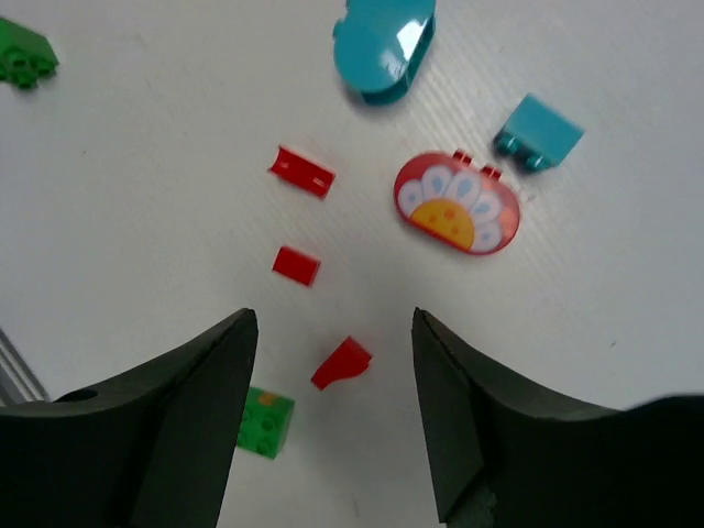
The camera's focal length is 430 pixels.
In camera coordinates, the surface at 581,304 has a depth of 0.234 metres.
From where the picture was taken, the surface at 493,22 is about 0.224 metres away.
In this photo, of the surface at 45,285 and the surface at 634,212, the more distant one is the surface at 45,285.
